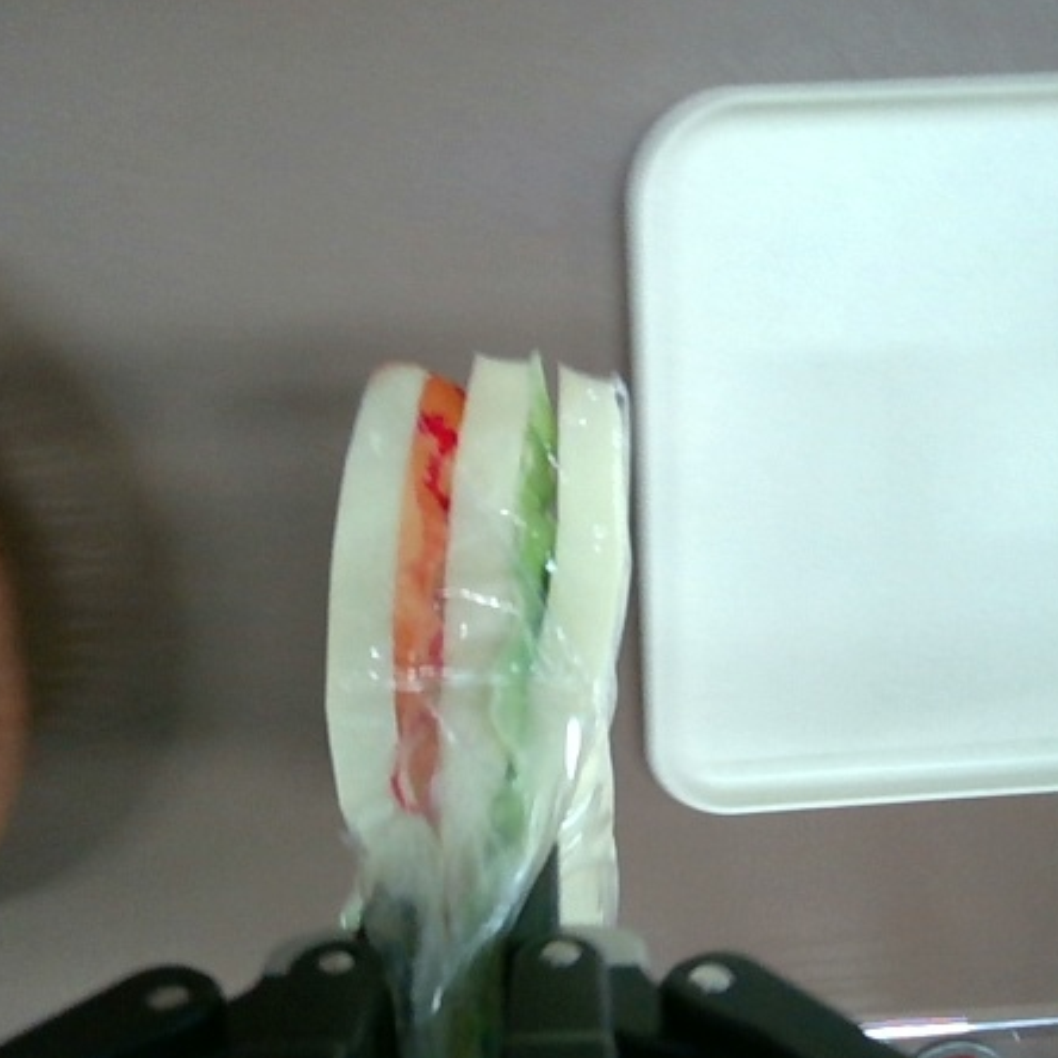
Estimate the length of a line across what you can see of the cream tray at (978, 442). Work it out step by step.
Physical size ≈ 27.9 cm
Opposite edges: (985, 79), (1021, 793)
Size in pixels = sqrt((1021 - 985)^2 + (793 - 79)^2) = 715 px
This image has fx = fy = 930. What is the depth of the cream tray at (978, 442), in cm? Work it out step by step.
Depth = focal length * physical size / size in pixels = 930 * 27.9 / 715 = 36.3 cm
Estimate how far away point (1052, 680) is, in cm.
37.8
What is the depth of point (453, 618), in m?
0.149
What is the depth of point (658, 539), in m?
0.348
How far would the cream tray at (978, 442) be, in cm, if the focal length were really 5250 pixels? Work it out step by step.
Depth = focal length * physical size / size in pixels = 5250 * 27.9 / 715 = 204.9 cm
